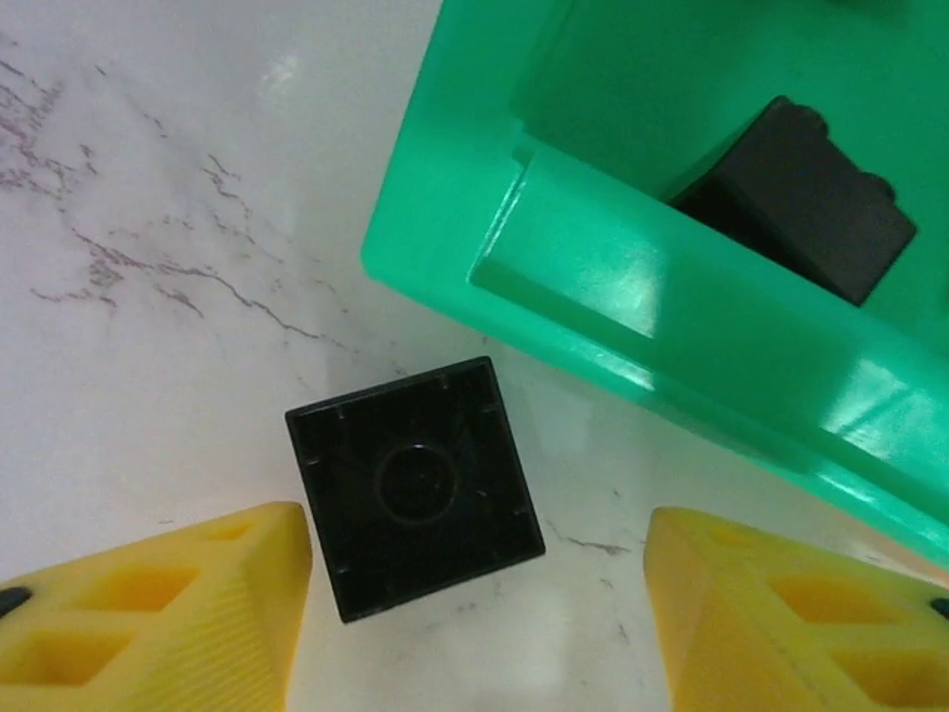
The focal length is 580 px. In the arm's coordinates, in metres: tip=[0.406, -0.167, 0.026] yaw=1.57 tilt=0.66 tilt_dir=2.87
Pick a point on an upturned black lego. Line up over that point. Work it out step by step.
Upturned black lego: pixel (412, 481)
Going straight down, the gripper lands at: (478, 534)
Offset right in the picture ≈ -0.012 m
Offset up in the picture ≈ 0.009 m
Picture right, in the arm's axes = (cos(yaw), sin(yaw)) = (cos(1.57), sin(1.57)) = (0.001, 1.000)
Picture up, in the arm's axes = (-sin(yaw), cos(yaw)) = (-1.000, 0.001)
Move = offset right × picture right + offset up × picture up = -0.012 × (0.001, 1.000) + 0.009 × (-1.000, 0.001) = (-0.009, -0.012) m
Target = tip + move = (0.406, -0.167) + (-0.009, -0.012) = (0.397, -0.179) m
Distance to move = √((-0.009)² + (-0.012)²) = 0.015 m
Already lined up (within 0.02 m)? 0.015 < 0.02, so yes
